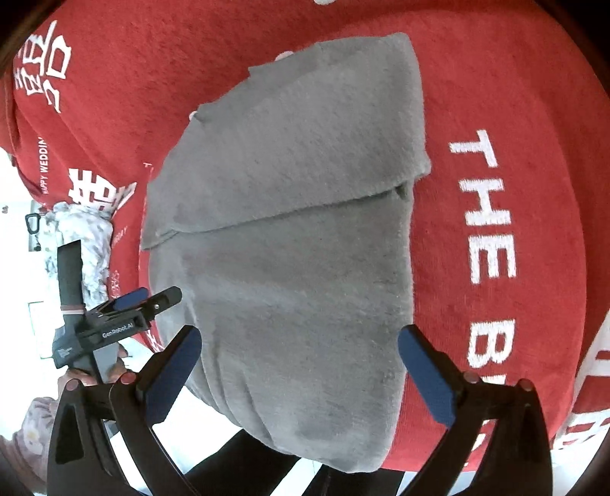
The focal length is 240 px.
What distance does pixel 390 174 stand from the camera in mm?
131

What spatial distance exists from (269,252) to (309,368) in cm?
9.5

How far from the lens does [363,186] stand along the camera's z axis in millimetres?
143

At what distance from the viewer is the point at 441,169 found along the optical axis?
0.125m

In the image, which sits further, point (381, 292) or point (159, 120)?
point (159, 120)

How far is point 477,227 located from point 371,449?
0.177 metres

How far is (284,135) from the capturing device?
0.621 ft

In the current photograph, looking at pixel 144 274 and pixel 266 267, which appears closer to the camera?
pixel 266 267

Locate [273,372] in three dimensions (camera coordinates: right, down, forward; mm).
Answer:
(-22, 95, 174)

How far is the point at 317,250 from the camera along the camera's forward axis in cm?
16.2

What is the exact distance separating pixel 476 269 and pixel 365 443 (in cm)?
15.0

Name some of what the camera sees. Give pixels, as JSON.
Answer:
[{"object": "pale patterned garment", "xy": [88, 229]}]

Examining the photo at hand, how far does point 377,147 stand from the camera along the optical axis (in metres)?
0.140

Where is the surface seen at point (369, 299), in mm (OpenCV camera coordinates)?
(42, 26, 138)

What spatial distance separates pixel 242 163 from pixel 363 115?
12.5 centimetres

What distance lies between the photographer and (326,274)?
0.156 m

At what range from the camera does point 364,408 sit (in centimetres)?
13.5

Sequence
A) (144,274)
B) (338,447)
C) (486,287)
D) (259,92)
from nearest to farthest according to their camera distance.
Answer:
(486,287), (338,447), (259,92), (144,274)
